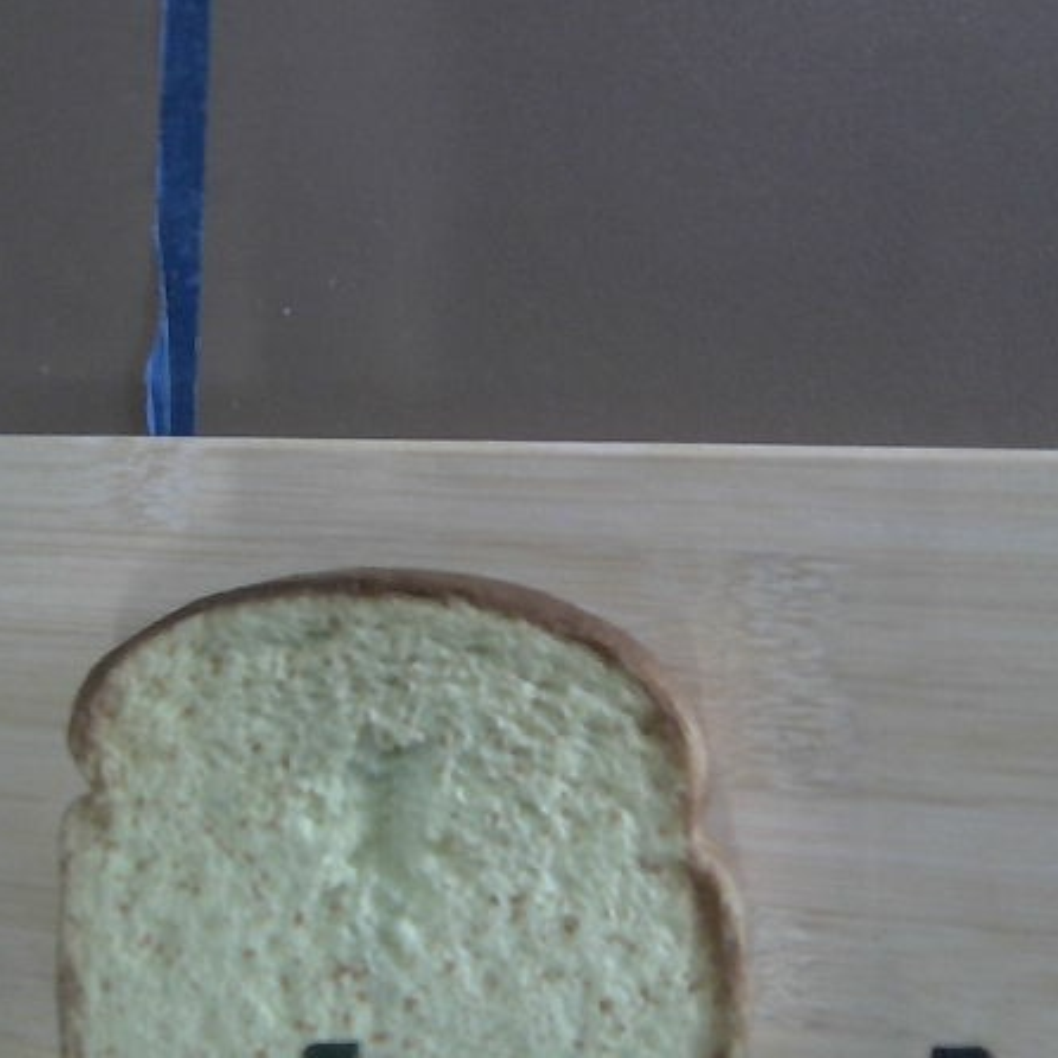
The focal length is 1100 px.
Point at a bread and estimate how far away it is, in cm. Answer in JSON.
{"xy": [385, 814], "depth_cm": 17.3}
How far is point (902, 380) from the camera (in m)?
0.190
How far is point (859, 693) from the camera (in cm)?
17.7
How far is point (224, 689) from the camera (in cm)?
17.9
